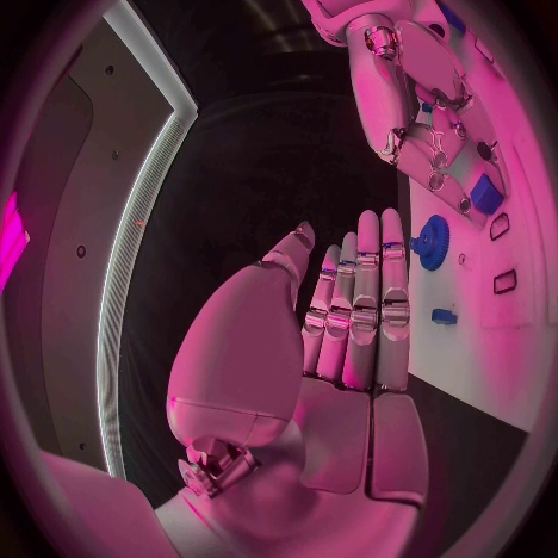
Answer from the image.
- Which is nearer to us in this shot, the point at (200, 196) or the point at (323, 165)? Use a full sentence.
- Looking at the point at (200, 196) and the point at (323, 165), the camera sits closer to the point at (323, 165).
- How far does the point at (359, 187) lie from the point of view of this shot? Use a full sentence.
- The point at (359, 187) has a depth from the camera of 66.5 centimetres.
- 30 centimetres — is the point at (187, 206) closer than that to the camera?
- no
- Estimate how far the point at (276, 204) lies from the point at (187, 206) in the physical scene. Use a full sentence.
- The Euclidean distance from the point at (187, 206) to the point at (276, 204) measures 54.3 centimetres.
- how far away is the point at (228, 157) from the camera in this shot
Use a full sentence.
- As far as I can tell, the point at (228, 157) is 82.6 centimetres from the camera.
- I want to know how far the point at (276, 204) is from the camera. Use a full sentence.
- Relative to the camera, the point at (276, 204) sits at a depth of 74.7 centimetres.
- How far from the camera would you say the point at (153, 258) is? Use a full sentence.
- Measured from the camera, the point at (153, 258) is 86.4 centimetres away.
